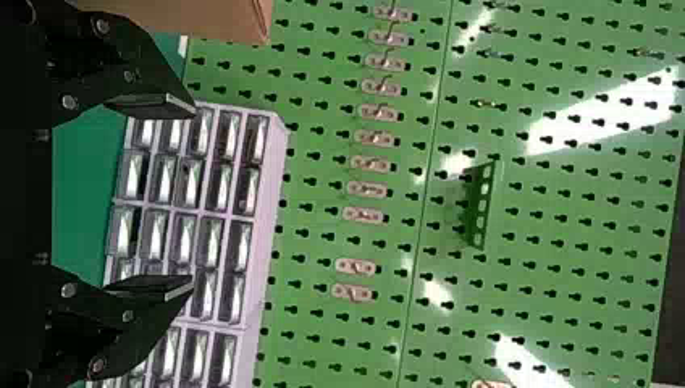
Q: Distance between pixel [474, 270] and pixel [482, 201] please
(1) 5 inches (2) 7 inches
A: 1
Q: If I'm looking through this camera, how far away is pixel [472, 220]?
(1) 44 inches (2) 76 inches (3) 132 inches (4) 26 inches
A: 4
Q: Next, the distance between pixel [472, 220] and pixel [611, 350].
(1) 15 inches (2) 22 inches
A: 1
Q: Pixel [474, 270] is how far from the camera?
(1) 26 inches (2) 75 inches (3) 44 inches (4) 16 inches
A: 1
Q: How far does pixel [283, 115] lie from the point of view of this shot?
(1) 56 inches (2) 26 inches (3) 250 inches (4) 118 inches
A: 2
Q: distance from pixel [283, 115] to pixel [370, 89]?
(1) 7 inches (2) 3 inches (3) 2 inches (4) 14 inches
A: 1
